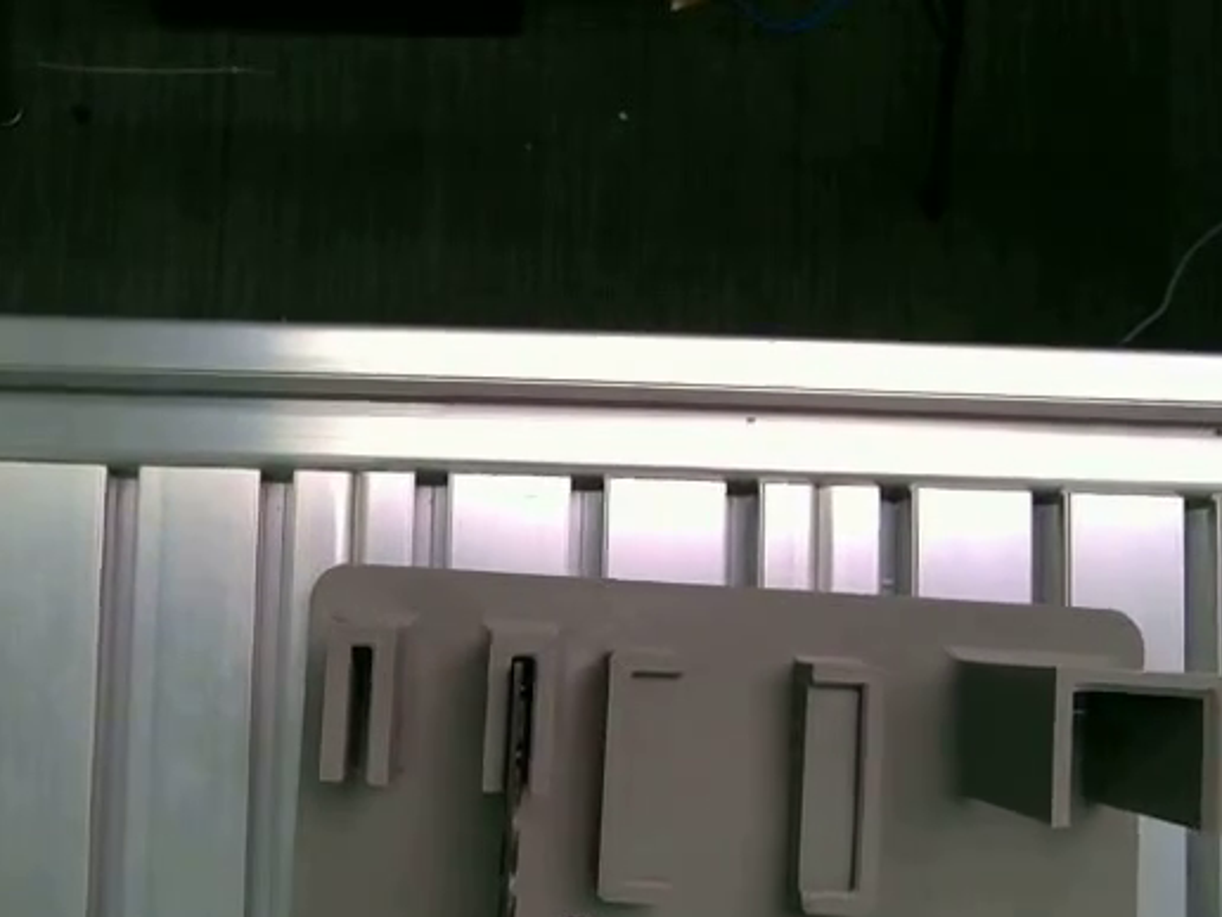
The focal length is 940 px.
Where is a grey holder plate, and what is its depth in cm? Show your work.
Location: (759, 759)
Endpoints: (300, 812), (1134, 867)
Span in the image = √((1134 − 300)² + (867 − 812)²) = 836 px
True span ≈ 20.6 cm
Depth = focal length × true span ÷ span in the image = 940 × 20.6 ÷ 836 = 23.2 cm
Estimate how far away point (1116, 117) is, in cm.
108.2
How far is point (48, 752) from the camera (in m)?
0.23
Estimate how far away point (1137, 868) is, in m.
0.23
